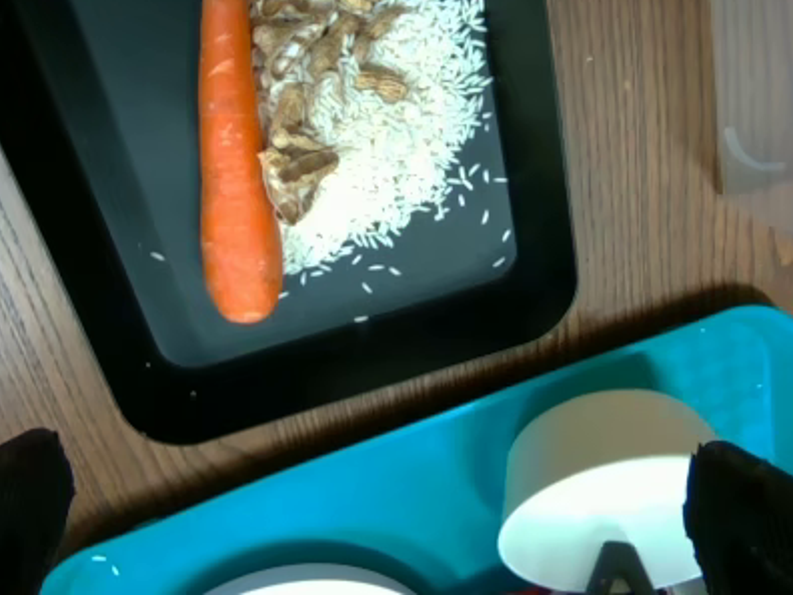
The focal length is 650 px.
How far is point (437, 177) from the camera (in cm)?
27.9
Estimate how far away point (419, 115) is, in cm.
26.2
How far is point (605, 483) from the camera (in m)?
0.296
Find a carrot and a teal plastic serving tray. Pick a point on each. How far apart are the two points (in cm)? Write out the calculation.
Carrot: at (239, 221), depth: about 24.3 cm
Teal plastic serving tray: at (389, 507), depth: about 33.8 cm
Offset in the image plane: about 15.7 cm
Depth offset = 33.8 - 24.3 = 9.5 cm
Straight-line distance = sqrt(offset in the image plane^2 + depth offset^2) = sqrt(15.7^2 + 9.5^2) = 18.4 cm
